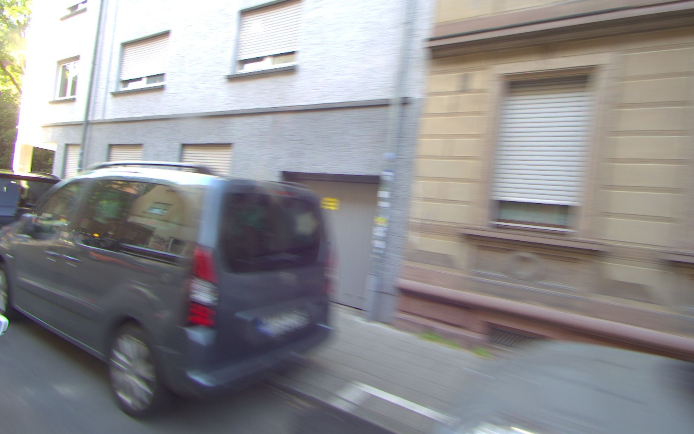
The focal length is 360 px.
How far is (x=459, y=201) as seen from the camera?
16.5 feet

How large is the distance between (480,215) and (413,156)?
4.22 feet

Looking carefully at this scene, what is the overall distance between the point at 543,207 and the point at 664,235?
124cm

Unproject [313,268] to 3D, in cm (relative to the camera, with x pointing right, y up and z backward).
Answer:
(-31, -46, -336)

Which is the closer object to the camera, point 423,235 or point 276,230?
point 276,230

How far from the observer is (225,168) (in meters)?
7.70

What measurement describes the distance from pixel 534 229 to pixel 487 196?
729 millimetres

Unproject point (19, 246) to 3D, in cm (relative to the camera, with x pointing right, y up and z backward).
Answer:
(-332, -29, -367)

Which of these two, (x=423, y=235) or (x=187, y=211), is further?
(x=423, y=235)

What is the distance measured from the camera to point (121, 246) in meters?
2.75

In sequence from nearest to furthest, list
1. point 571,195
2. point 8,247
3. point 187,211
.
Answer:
point 187,211, point 8,247, point 571,195

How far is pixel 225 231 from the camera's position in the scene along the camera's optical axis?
2.42 metres

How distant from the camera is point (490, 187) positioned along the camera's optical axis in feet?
15.9

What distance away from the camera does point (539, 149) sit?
4736 millimetres

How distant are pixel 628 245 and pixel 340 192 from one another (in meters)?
4.15

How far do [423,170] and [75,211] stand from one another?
4143mm

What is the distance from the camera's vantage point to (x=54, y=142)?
12.1 metres

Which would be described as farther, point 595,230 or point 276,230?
point 595,230

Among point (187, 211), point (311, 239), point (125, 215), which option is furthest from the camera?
point (311, 239)

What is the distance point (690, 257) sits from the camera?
3664 mm

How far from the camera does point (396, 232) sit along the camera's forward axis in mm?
5451

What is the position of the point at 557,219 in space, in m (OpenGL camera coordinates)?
(2.70, -0.03, -4.65)

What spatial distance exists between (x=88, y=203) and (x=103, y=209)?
0.70 feet
